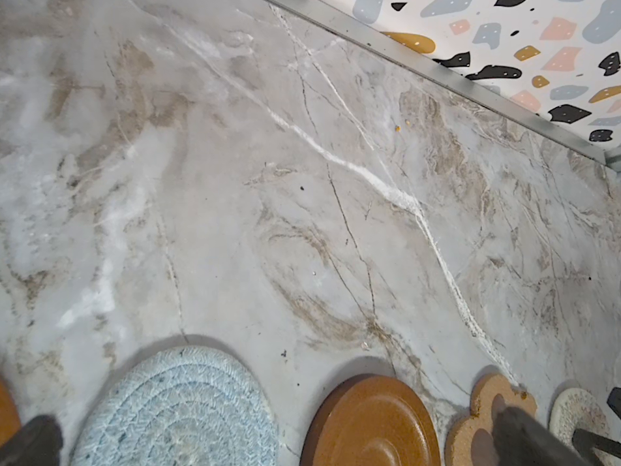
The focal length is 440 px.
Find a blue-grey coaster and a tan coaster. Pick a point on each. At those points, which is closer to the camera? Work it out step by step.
Blue-grey coaster: pixel (175, 456), depth ≈ 20.6 cm
Tan coaster: pixel (471, 448), depth ≈ 31.7 cm
Compare the depths: 20.6 < 31.7
Answer: blue-grey coaster
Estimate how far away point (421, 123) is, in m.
0.374
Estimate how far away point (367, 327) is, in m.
0.294
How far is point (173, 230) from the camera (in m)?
0.234
